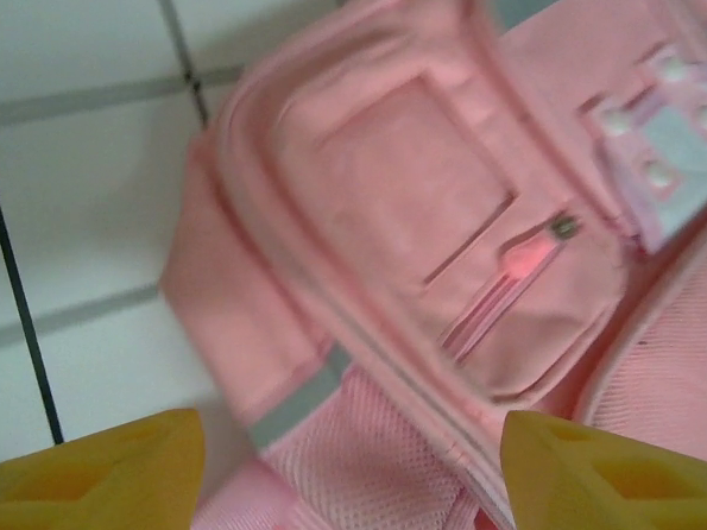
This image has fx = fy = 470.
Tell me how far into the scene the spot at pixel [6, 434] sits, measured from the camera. The spot at pixel [6, 434] sits about 7.3 in away.
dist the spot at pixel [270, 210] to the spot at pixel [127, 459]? Roughly 5.0 in in a straight line.
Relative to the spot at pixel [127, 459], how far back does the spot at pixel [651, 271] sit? The gap is 6.3 in.
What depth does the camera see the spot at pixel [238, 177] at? It's 7.4 in away.
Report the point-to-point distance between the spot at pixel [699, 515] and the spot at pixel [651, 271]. 7.9 in or so.
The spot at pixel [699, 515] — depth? About 2.3 in from the camera.
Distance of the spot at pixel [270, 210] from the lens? Somewhere near 7.3 in.
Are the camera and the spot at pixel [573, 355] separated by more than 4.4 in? yes
